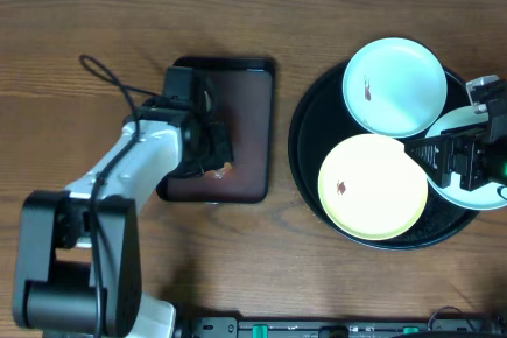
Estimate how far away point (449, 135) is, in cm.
62.5
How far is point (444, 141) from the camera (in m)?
0.629
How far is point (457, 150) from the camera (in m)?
0.632
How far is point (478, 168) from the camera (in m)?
0.634
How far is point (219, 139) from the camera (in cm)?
82.7
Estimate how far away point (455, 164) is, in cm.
63.5
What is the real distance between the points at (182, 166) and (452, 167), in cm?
41.4
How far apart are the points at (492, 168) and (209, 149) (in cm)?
39.8
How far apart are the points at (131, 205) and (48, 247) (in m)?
0.076
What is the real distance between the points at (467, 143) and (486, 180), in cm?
6.6
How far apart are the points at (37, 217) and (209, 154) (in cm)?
35.9
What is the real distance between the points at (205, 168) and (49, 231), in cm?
37.8
